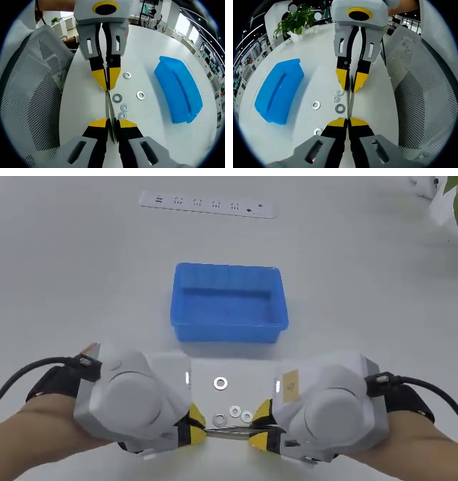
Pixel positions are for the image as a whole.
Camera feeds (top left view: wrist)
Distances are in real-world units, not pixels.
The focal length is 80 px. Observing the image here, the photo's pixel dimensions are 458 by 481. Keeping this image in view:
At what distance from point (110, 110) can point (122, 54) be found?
3.97 inches

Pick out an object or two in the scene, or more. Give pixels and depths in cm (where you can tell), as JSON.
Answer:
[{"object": "tweezers", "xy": [108, 106], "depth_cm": 13.5}, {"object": "chair", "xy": [31, 88]}]

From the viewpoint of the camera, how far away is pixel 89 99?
0.139 meters

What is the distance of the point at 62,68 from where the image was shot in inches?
7.39

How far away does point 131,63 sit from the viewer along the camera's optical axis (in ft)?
0.655

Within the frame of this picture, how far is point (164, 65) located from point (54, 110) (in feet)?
0.929

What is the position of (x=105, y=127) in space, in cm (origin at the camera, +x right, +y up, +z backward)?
(-0.9, -5.2, -7.9)

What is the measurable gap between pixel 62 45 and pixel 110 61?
179mm

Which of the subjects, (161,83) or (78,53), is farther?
(78,53)

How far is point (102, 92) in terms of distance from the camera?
0.488 ft

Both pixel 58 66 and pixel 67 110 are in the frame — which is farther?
pixel 58 66

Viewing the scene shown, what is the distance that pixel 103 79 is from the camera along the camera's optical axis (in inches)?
5.11

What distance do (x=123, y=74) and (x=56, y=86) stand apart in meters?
0.179

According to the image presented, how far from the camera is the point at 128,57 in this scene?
0.703ft

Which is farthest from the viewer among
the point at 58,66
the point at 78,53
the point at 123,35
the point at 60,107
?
the point at 78,53

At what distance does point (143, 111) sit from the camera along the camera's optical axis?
0.431ft

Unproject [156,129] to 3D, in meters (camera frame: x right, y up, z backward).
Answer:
(0.087, -0.090, -0.110)

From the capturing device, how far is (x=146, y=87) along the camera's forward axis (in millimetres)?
161
